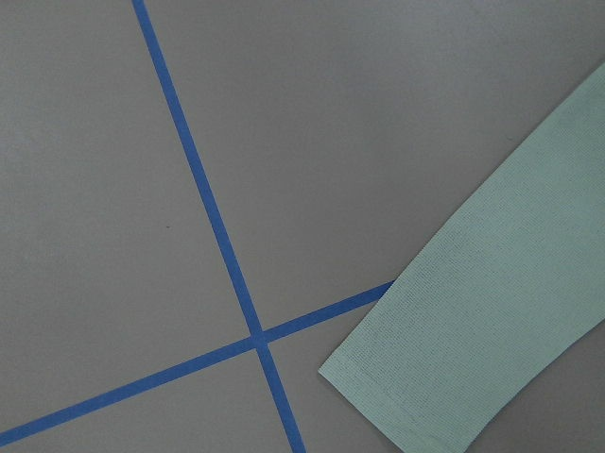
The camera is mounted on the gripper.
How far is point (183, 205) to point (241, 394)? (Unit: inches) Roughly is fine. About 6in.
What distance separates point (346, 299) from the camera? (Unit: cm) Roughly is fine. I'd say 35cm.
